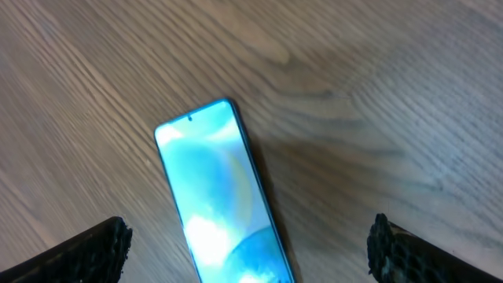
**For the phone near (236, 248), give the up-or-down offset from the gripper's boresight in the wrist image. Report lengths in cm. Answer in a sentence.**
In gripper coordinates, the vertical delta from the gripper's pointing axis to the phone is 8.4 cm down.

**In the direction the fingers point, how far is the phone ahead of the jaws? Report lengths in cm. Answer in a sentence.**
In the pointing direction, the distance still to close between the jaws and the phone is 6.6 cm.

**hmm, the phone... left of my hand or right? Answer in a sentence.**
With respect to the fingers, the phone is located on the left.

